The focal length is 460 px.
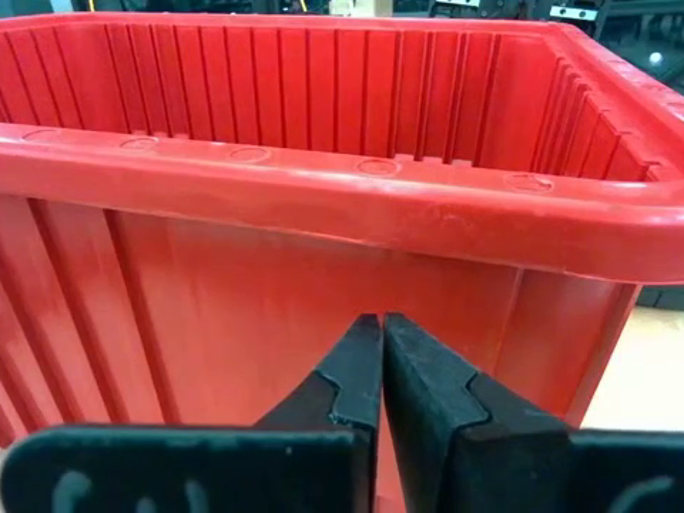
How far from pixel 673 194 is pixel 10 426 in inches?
12.13

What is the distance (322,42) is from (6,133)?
1.336 feet

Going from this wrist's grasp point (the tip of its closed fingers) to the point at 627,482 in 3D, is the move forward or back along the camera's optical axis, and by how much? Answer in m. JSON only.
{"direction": "back", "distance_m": 0.075}

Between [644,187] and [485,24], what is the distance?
0.417 meters

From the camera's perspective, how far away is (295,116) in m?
0.534

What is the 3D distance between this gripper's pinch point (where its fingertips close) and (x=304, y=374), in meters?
0.052

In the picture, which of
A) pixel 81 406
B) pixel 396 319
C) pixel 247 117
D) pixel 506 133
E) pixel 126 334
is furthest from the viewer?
pixel 247 117

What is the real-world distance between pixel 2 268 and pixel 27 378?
0.226 ft

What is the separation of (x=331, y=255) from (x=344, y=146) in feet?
1.415

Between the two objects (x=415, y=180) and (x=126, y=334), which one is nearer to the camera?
(x=415, y=180)

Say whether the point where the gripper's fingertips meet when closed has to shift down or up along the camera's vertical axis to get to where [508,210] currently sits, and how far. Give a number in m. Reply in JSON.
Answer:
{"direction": "up", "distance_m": 0.030}

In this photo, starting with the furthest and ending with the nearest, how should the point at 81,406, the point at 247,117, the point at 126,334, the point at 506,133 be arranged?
1. the point at 247,117
2. the point at 506,133
3. the point at 81,406
4. the point at 126,334

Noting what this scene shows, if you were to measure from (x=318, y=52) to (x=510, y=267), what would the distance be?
0.443 meters

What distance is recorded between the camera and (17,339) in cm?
19.1

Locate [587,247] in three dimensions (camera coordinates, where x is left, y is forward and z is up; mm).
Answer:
(-50, 95, 2)

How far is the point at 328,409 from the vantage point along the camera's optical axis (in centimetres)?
6.3

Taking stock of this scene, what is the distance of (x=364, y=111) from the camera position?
1.680ft

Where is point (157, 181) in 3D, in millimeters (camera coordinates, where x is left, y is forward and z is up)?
(46, 114, 19)

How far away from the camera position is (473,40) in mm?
454

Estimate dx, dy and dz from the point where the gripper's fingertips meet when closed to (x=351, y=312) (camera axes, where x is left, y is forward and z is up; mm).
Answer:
(4, 25, 4)

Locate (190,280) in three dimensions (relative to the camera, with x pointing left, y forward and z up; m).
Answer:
(0.048, 0.144, -0.007)

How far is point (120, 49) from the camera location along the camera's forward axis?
54.3cm

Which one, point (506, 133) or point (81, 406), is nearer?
point (81, 406)

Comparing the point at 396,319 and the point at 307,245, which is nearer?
the point at 396,319

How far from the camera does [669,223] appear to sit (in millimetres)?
93

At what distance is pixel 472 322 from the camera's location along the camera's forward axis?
12.5cm

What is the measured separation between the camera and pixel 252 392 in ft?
0.545
